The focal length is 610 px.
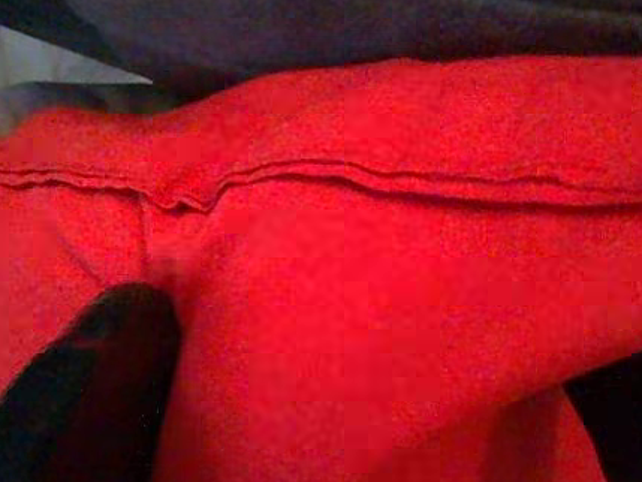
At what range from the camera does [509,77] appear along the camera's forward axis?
0.09 meters

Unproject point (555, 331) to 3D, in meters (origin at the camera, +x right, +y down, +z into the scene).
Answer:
(0.027, 0.010, 0.068)

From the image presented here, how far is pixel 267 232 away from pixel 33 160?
55mm

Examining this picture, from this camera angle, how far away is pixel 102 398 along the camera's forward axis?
0.235 feet

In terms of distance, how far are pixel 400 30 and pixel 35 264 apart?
3.43 inches

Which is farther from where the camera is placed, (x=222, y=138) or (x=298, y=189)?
(x=222, y=138)

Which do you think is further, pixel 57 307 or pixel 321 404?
pixel 57 307

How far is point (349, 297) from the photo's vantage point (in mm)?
78

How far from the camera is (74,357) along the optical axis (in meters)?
0.07

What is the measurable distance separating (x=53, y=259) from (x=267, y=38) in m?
0.08

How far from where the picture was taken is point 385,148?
0.08 metres

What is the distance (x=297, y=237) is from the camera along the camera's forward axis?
8.5 centimetres

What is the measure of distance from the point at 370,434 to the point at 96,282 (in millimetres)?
60

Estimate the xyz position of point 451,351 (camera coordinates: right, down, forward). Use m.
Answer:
(0.016, 0.013, 0.071)

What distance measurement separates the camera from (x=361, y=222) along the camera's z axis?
0.08 meters

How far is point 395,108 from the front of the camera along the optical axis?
8.7cm
